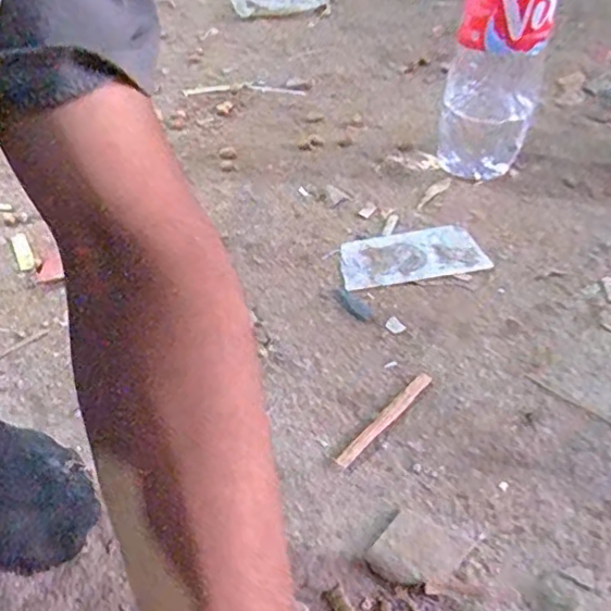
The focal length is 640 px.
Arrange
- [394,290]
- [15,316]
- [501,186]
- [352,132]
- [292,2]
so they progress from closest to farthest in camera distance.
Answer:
[15,316] < [394,290] < [501,186] < [352,132] < [292,2]

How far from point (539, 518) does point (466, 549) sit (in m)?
0.066

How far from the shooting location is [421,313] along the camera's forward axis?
1.939ft

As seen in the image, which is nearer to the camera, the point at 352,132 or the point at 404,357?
the point at 404,357

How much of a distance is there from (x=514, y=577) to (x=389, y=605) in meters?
0.083

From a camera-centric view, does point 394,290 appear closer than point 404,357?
No

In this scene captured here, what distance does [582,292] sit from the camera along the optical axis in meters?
0.632

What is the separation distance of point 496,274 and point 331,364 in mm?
199

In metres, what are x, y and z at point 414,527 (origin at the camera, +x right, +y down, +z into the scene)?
(0.070, 0.145, 0.415)

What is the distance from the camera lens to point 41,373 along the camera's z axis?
0.501 m

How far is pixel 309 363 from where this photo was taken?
0.532 meters

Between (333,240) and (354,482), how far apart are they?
0.955ft

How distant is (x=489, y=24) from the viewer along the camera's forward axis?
68.8 centimetres

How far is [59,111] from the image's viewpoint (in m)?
0.216

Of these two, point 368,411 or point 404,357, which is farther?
point 404,357

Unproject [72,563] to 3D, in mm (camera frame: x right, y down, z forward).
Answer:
(-148, 164, 375)

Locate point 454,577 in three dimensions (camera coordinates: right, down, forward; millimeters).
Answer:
(90, 166, 389)

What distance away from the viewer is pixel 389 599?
1.240ft

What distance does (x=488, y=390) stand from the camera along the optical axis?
52.9cm

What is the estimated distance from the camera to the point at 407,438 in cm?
47.8

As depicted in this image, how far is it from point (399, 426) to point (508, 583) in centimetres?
13.0

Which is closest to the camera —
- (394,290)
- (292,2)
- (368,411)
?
(368,411)

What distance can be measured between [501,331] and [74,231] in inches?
17.02
